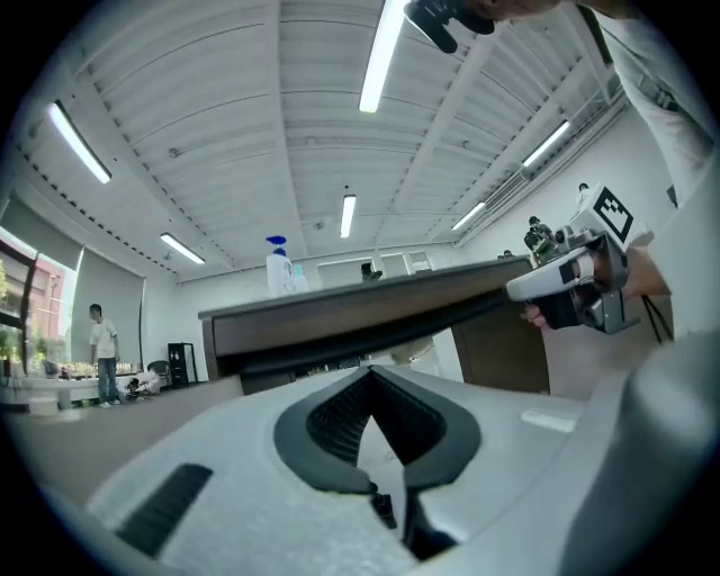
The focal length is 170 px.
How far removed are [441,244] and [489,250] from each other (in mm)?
1580

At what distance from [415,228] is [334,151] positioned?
10.426ft

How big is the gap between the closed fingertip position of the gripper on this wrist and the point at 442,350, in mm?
2009

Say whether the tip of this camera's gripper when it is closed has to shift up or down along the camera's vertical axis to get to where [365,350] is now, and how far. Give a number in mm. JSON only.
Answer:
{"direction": "down", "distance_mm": 43}

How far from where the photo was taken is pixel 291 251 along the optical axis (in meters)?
4.027

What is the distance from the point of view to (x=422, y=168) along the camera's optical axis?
2283 mm

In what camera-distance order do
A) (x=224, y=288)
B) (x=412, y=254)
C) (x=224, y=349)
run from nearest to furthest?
(x=224, y=349) → (x=224, y=288) → (x=412, y=254)

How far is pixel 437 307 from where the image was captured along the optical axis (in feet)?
0.878

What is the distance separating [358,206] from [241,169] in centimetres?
208.2

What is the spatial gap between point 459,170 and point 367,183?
178.5 centimetres

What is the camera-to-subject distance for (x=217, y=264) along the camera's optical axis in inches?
137.13

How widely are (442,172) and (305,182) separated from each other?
2.395 meters

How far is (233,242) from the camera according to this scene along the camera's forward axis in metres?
2.994

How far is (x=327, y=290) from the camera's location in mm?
236

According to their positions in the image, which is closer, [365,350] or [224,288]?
[365,350]

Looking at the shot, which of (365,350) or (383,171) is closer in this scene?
(365,350)

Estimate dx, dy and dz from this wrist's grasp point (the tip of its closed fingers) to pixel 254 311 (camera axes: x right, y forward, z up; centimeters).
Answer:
(-15.6, 9.5, 1.8)

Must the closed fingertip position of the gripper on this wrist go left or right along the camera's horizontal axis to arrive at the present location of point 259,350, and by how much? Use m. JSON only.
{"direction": "left", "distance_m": 0.145}

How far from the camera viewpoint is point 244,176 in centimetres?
178.9

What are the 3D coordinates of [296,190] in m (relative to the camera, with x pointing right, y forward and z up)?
(-1.061, 2.360, 1.479)

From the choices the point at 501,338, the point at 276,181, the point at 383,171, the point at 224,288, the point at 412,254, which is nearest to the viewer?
the point at 501,338

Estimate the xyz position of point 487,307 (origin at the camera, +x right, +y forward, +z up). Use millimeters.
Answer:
(259, 309, -48)

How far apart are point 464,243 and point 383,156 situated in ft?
14.372

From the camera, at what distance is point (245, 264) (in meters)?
3.717

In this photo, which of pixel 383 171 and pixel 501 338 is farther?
pixel 383 171

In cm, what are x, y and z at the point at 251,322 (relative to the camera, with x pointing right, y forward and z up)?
(-15.1, 20.0, -5.0)

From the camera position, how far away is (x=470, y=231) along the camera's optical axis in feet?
15.456
